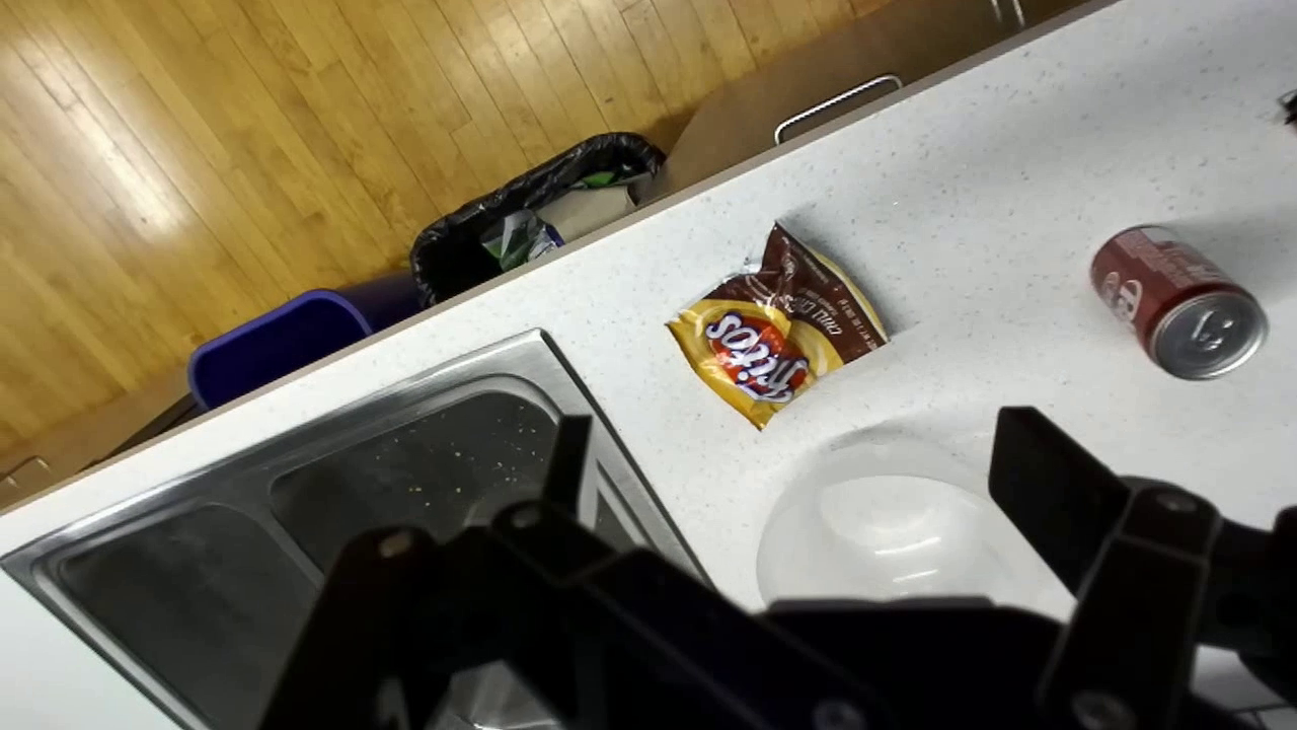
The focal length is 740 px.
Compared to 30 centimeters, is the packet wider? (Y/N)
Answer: N.
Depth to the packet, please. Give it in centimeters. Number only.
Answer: 51.9
